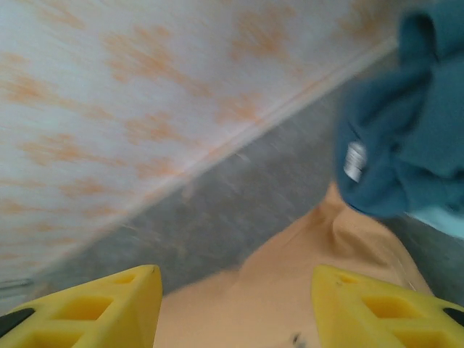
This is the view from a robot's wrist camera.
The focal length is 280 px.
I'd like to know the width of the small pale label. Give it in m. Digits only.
0.011

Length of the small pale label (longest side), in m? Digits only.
0.021

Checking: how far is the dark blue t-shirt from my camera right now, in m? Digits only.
0.138

